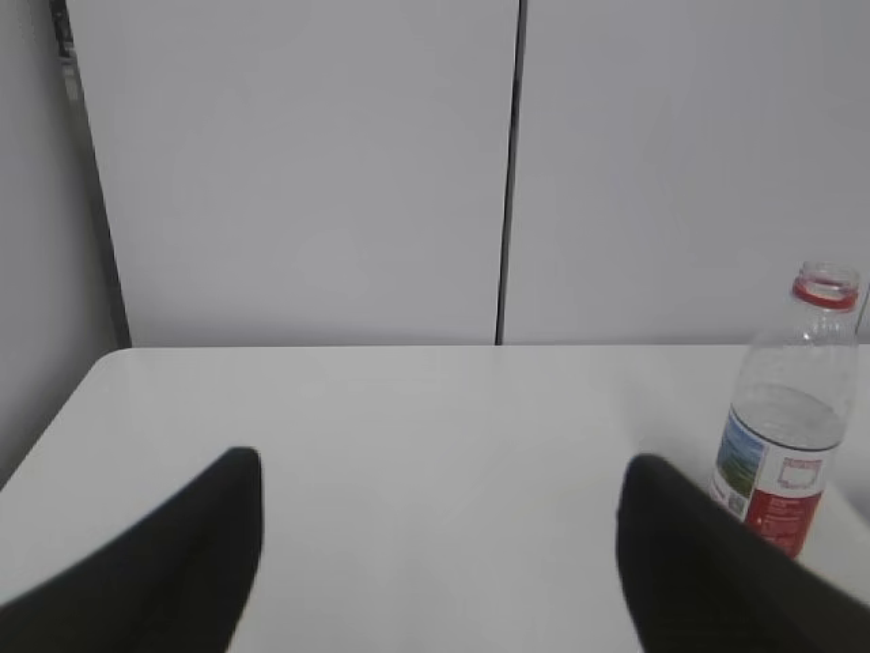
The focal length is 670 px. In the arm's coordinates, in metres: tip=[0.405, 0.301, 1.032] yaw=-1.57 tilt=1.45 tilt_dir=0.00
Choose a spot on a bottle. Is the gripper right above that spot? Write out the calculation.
Bottle: pixel (789, 415)
Going straight down, the gripper lands: below the image
Gap right in the image ≈ 0.194 m
Gap up in the image ≈ 0.216 m
Image right, in the arm's axes = (cos(yaw), sin(yaw)) = (cos(-1.57), sin(-1.57)) = (0.001, -1.000)
Image up, in the arm's axes = (-sin(yaw), cos(yaw)) = (1.000, 0.001)
Move = gap right × image right + gap up × image up = 0.194 × (0.001, -1.000) + 0.216 × (1.000, 0.001) = (0.216, -0.194) m
Target = tip + move = (0.405, 0.301) + (0.216, -0.194) = (0.621, 0.107) m
Length of the move = √(0.216² + (-0.194)²) = 0.290 m
Lined up (within 0.02 m)? 0.290 ≥ 0.02, so no
